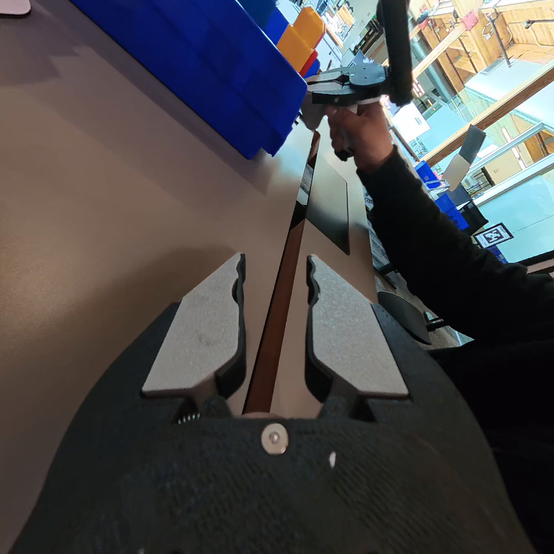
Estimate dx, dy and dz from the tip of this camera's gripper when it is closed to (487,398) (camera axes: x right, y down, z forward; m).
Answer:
(0.298, 0.186, 0.176)

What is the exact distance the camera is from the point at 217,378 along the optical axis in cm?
6.7

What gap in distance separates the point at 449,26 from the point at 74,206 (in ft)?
25.369

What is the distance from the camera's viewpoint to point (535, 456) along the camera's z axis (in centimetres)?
26.4

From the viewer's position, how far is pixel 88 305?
0.394 ft

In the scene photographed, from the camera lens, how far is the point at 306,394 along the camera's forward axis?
18.4 centimetres

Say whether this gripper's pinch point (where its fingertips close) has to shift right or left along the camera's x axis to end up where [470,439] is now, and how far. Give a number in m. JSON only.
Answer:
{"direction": "right", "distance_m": 0.045}

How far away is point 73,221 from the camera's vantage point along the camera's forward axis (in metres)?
0.133

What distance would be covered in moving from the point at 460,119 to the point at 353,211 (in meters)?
5.778

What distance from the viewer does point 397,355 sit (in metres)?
0.073

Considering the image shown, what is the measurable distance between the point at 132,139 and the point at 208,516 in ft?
0.775

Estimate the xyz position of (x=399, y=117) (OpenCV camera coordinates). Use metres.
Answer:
(2.049, -2.678, 3.898)

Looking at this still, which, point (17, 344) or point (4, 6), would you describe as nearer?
point (17, 344)

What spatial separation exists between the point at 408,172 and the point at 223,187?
0.322 meters

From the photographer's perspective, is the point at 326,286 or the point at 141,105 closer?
the point at 326,286

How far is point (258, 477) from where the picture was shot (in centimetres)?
4.4

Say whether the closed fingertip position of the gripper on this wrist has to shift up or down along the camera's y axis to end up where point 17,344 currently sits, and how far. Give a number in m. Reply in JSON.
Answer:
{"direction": "down", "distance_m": 0.043}

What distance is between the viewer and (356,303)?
0.306ft

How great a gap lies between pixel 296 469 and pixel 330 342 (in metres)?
0.038

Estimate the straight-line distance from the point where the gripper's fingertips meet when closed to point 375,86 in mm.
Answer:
317

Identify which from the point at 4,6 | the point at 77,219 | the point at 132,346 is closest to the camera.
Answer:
the point at 132,346

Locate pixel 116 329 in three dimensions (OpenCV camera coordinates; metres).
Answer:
(-0.085, 0.028, 0.123)

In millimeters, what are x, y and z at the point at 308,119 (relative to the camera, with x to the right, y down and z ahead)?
(49, -251, 369)

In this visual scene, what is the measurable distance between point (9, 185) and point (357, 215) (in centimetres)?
46.4

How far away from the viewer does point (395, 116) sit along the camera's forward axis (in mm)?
3907

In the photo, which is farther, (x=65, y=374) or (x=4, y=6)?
(x=4, y=6)

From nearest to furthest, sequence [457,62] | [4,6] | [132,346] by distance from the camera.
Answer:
[132,346] → [4,6] → [457,62]
